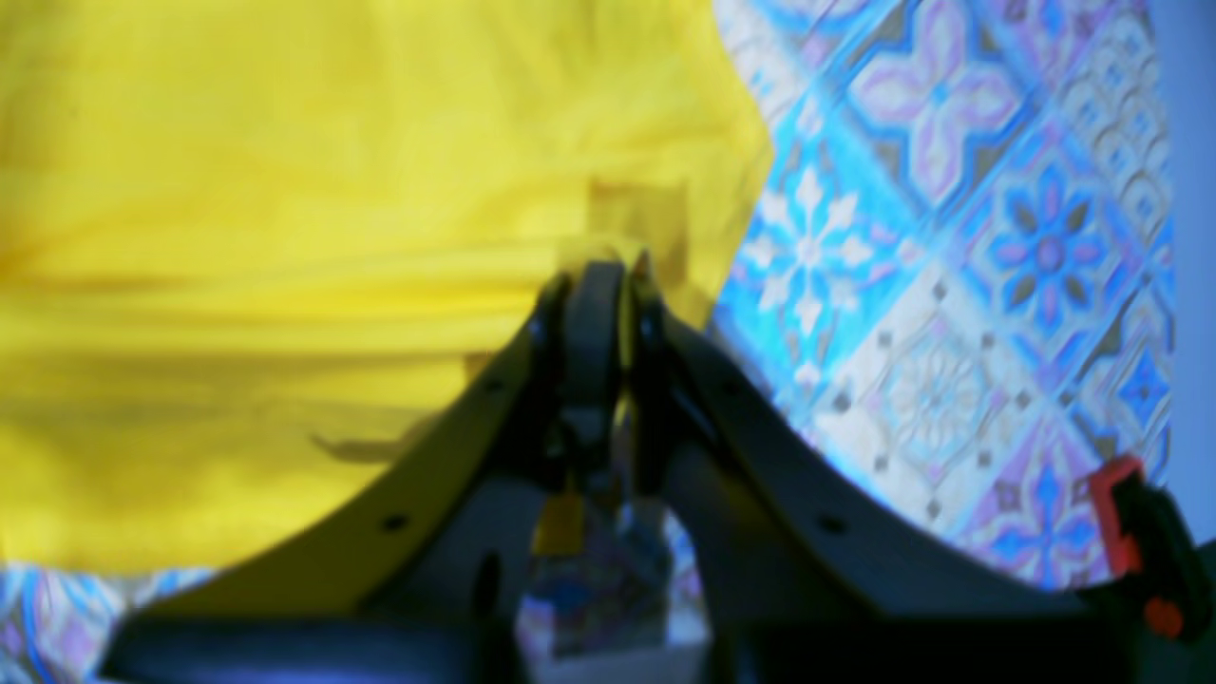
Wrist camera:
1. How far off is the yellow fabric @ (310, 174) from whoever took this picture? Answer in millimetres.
Approximately 180 millimetres
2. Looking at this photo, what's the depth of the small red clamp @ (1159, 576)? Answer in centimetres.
Approximately 23.6 centimetres
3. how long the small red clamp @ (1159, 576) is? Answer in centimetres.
Approximately 8.5 centimetres
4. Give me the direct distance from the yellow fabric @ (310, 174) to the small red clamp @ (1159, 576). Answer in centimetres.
Approximately 39.9 centimetres
